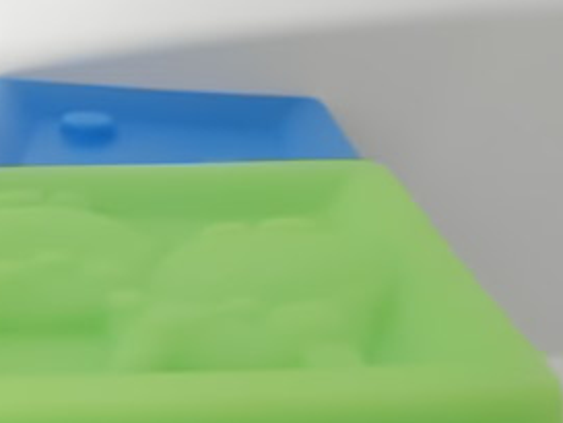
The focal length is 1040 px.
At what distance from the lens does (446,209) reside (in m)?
0.17

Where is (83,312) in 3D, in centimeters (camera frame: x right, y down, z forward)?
(-1.5, 0.8, 8.0)

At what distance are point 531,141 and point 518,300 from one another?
0.03 meters

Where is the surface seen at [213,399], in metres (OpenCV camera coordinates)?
(-0.005, 0.012, 0.069)

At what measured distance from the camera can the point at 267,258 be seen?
0.09 meters

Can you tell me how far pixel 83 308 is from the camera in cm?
8.0

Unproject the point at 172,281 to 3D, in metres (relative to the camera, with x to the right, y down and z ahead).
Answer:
(-0.009, 0.006, 0.084)

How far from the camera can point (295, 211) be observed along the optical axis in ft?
0.33

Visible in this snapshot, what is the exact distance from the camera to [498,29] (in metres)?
0.16

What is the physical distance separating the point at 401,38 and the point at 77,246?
89 millimetres

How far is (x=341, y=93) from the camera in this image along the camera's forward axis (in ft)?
0.54

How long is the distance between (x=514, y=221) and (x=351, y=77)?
36 mm

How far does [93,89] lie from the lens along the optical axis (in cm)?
15.8

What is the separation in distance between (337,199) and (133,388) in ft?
0.12

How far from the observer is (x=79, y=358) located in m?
0.08

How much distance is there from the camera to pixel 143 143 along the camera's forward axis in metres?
0.14

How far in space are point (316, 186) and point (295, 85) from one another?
63 mm
